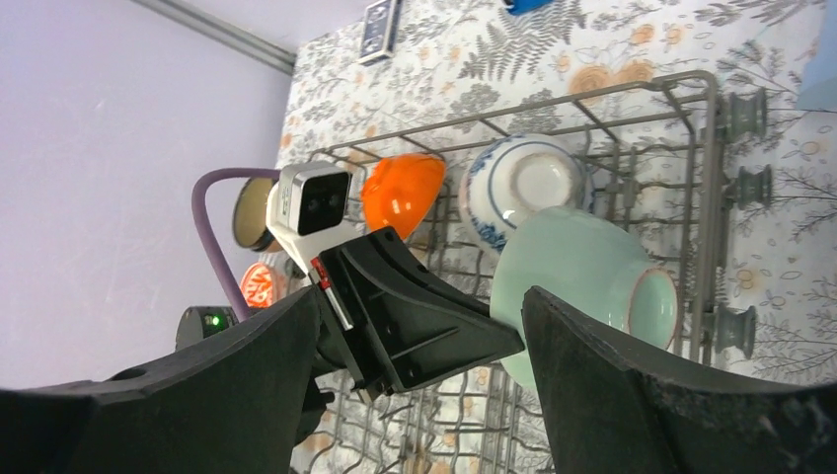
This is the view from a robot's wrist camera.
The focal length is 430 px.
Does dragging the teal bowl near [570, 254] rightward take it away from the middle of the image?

Yes.

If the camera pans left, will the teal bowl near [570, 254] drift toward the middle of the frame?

No.

